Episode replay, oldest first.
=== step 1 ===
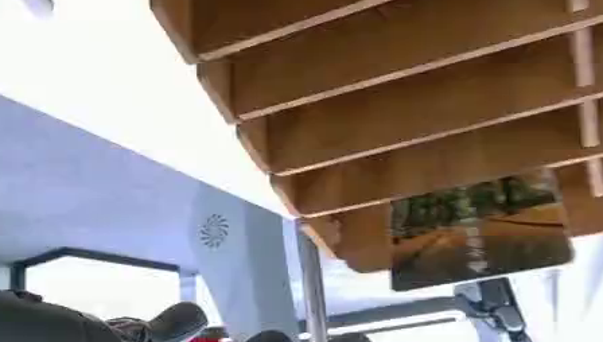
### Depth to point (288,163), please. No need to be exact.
Depth: 8 inches.

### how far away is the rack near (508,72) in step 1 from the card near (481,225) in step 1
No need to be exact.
I'd say 2 inches.

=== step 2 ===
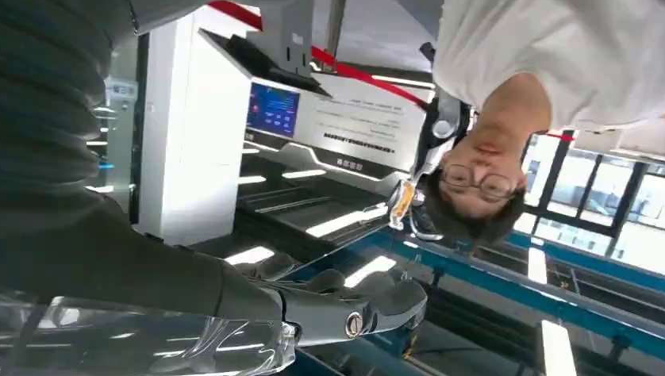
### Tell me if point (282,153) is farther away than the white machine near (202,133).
Yes.

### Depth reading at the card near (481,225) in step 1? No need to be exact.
The card near (481,225) in step 1 sits about 7 inches away.

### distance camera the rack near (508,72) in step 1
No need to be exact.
The rack near (508,72) in step 1 sits about 7 inches away.

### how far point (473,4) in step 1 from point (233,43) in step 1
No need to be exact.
Around 3 inches, point to point.

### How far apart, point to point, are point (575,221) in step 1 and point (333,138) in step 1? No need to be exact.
approx 4 inches

